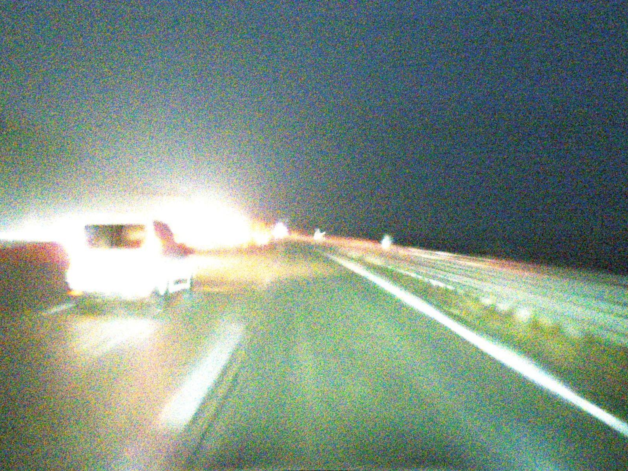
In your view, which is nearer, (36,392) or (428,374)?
(36,392)

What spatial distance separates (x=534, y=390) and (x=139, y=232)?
714 centimetres

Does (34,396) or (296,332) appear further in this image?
(296,332)

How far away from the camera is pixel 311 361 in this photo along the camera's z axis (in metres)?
7.57

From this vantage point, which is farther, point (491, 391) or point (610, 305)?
point (610, 305)

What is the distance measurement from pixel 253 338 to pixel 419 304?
227 inches

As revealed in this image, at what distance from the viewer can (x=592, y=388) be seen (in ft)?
21.0

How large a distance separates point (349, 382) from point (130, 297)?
212 inches

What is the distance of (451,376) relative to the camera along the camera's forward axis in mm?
6819

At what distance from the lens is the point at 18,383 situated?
6475 millimetres

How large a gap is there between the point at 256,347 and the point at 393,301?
6.35m

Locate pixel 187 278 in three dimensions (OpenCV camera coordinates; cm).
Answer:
(-291, 95, 1459)

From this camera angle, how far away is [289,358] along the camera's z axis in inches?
301

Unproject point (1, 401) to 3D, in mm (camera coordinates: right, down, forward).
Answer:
(-2838, 1437, 5773)

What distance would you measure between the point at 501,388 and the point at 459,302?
6.85 metres

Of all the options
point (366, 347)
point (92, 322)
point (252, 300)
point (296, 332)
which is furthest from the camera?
point (252, 300)

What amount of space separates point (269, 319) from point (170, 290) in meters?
2.77

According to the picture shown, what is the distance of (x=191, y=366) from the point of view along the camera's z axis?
7382mm

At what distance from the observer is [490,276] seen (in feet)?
40.6

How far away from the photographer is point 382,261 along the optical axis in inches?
1118

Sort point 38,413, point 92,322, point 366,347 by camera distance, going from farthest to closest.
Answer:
point 92,322, point 366,347, point 38,413

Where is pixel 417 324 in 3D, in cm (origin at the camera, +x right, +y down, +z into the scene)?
(177, 144, 1078)

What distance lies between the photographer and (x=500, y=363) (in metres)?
7.78
